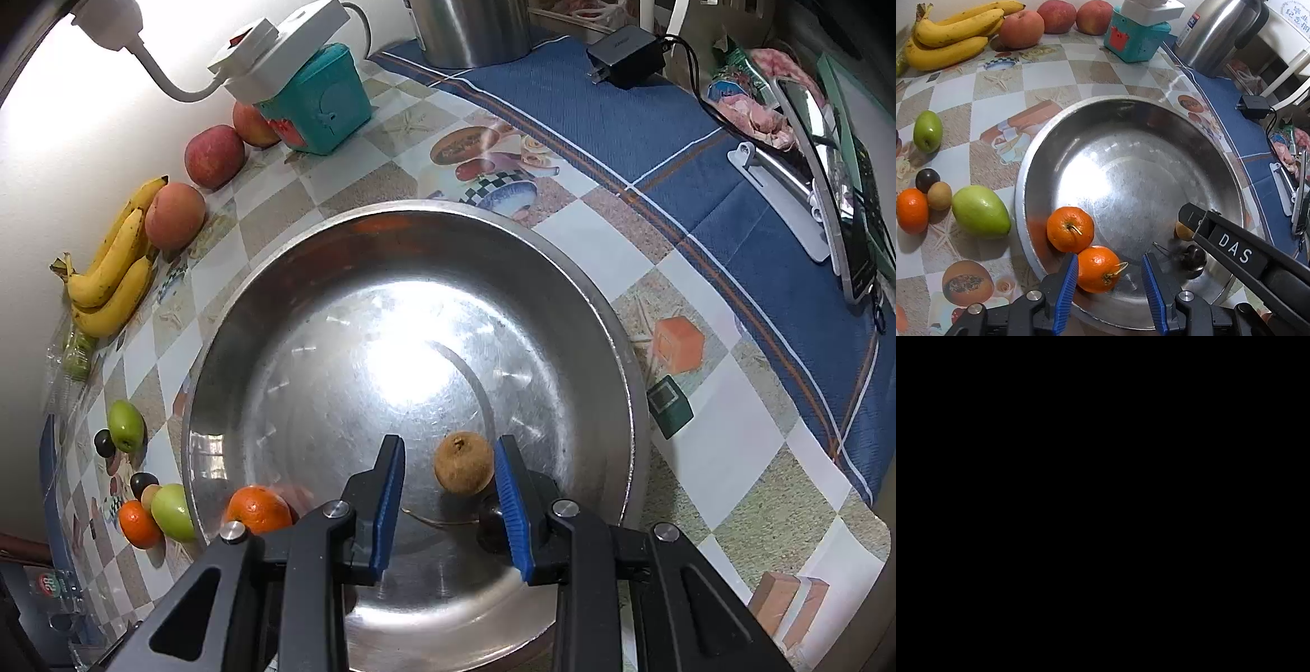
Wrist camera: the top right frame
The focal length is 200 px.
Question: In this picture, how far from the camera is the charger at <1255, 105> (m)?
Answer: The camera is 0.332 m from the charger at <1255, 105>.

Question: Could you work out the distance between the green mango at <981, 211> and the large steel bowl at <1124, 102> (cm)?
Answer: approx 17.3 cm

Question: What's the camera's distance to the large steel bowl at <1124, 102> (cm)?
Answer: Approximately 21.3 cm.

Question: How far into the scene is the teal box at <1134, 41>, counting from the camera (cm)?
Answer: Approximately 27.1 cm.

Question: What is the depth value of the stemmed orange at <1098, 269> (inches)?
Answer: Estimated at 5.0 in.

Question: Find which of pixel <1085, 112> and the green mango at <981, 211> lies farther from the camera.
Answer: Pixel <1085, 112>.

